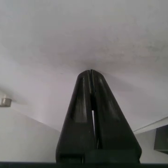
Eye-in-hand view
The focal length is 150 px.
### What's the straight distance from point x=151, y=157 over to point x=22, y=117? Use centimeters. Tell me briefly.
In the real scene, point x=151, y=157 and point x=22, y=117 are separated by 73.3 centimeters, point to point.

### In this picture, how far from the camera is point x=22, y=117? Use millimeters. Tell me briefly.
The camera sees point x=22, y=117 at a depth of 867 millimeters.

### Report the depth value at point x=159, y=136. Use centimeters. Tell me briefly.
Point x=159, y=136 sits 76.0 centimeters from the camera.

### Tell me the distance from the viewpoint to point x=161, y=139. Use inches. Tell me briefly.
Point x=161, y=139 has a depth from the camera of 28.6 inches.

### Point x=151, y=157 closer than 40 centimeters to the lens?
nope

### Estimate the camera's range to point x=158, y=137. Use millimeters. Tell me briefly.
The camera is separated from point x=158, y=137 by 770 millimeters.

